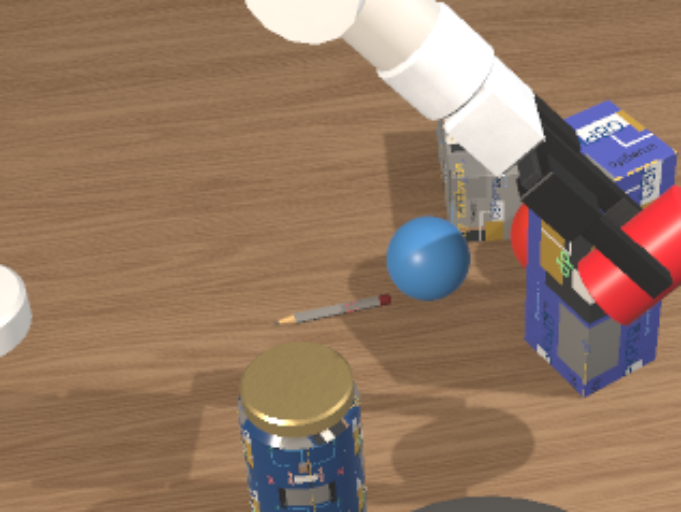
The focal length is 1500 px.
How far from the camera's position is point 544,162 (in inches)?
34.05

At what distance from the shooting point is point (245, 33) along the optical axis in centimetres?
150.4

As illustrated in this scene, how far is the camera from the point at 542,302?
1.111 metres

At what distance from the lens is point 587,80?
1.413 metres

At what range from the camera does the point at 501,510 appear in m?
1.020

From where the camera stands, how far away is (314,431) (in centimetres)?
92.3

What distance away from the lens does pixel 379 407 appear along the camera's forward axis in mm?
1120
